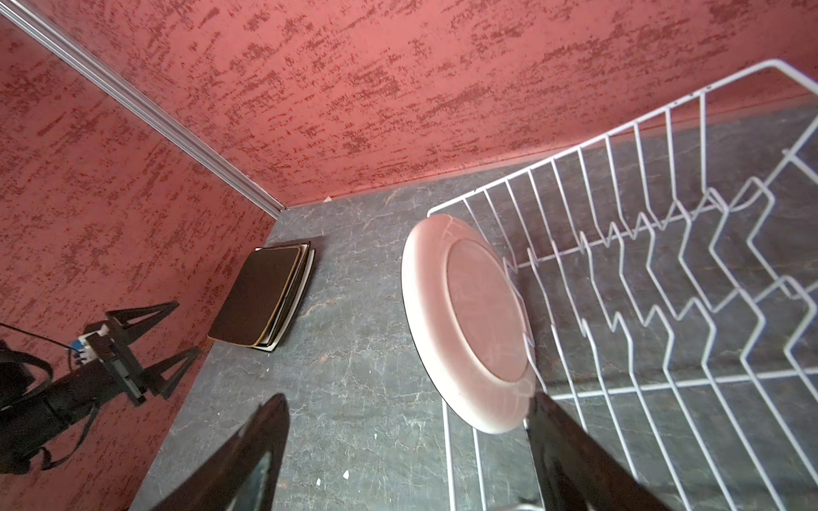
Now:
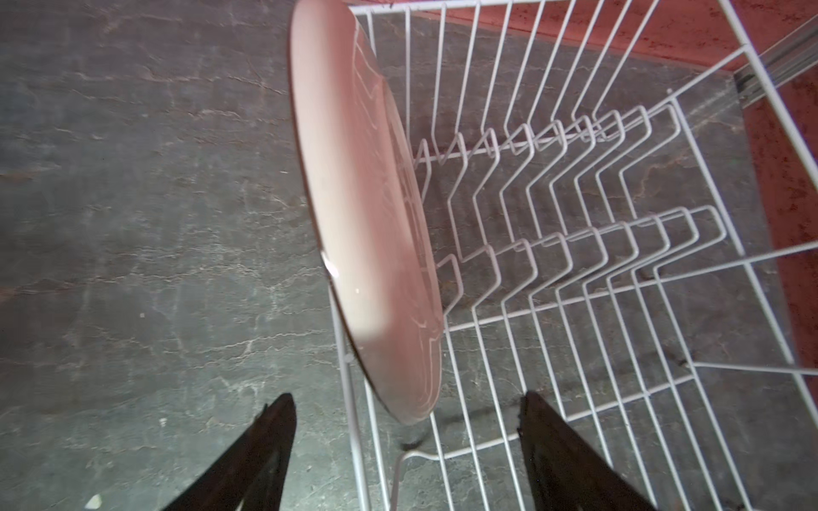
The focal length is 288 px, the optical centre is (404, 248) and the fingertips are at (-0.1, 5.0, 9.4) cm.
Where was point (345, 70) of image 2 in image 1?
[428, 261]
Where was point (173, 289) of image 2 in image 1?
[383, 358]
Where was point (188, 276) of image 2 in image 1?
[390, 351]
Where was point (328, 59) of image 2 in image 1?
[419, 256]
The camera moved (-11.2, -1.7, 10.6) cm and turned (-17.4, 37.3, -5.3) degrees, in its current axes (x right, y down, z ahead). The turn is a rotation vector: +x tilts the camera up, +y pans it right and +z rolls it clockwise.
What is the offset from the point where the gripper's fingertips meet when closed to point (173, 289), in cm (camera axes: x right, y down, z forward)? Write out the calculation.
In image 1: (383, 358)
Lens distortion: small
Without the rotation = (383, 358) rotated by (17.4, -37.3, 5.3) degrees = (150, 269)
Parallax in x = 150 - 173 = -23 px
Pixels from centre = 150 - 404 = -254 px
Depth = (focal length * move right - pixels from centre * move ahead) / parallax = (288 * (-11.2) - (-254) * 10.6) / (-23) = (-3225.6 - (-2692.4)) / (-23) = -533.2 / (-23) = 23.2 cm
Right of the camera ~ -18.6 cm
Down from the camera ~ 3.1 cm
Offset = (right, down, depth) - fingertips = (-18.6, 3.1, 23.2) - (-0.1, 5.0, 9.4) = (-18.5, -1.9, 13.8) cm
Between the fingers? no
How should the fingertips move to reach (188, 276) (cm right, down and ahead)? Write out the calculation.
In image 1: (390, 351)
Lens distortion: small
Without the rotation = (390, 351) rotated by (17.4, -37.3, 5.3) degrees = (161, 260)
Parallax in x = 161 - 188 = -27 px
Pixels from centre = 161 - 404 = -243 px
Depth = (focal length * move right - pixels from centre * move ahead) / parallax = (288 * (-11.2) - (-243) * 10.6) / (-27) = (-3225.6 - (-2575.8)) / (-27) = -649.8 / (-27) = 24.1 cm
Right of the camera ~ -18.0 cm
Down from the camera ~ 2.2 cm
Offset = (right, down, depth) - fingertips = (-18.0, 2.2, 24.1) - (-0.1, 5.0, 9.4) = (-17.9, -2.8, 14.7) cm
Between the fingers? no
